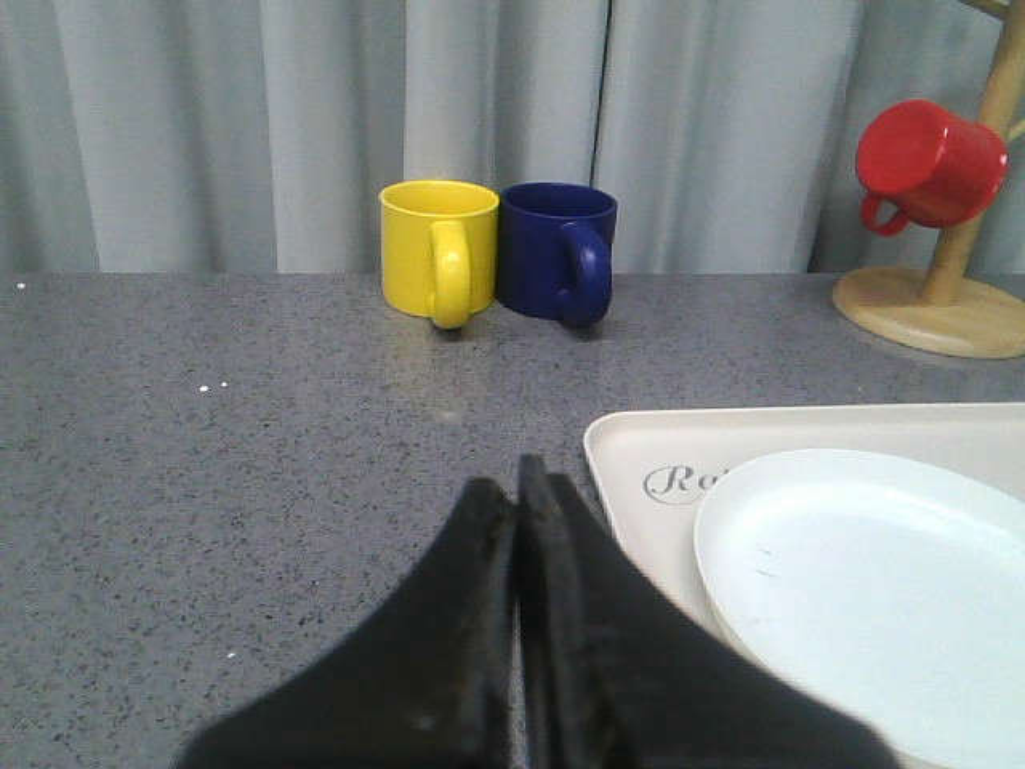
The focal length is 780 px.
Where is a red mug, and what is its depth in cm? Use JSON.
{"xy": [931, 161], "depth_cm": 50.2}
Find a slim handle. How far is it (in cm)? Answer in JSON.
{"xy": [585, 300], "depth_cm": 54.7}
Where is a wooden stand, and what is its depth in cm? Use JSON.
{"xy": [937, 311], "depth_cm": 60.6}
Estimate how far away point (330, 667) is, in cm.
6.9
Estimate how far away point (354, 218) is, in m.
0.64
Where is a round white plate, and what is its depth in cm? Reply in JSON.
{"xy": [862, 572], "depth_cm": 35.9}
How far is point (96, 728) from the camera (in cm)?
27.7
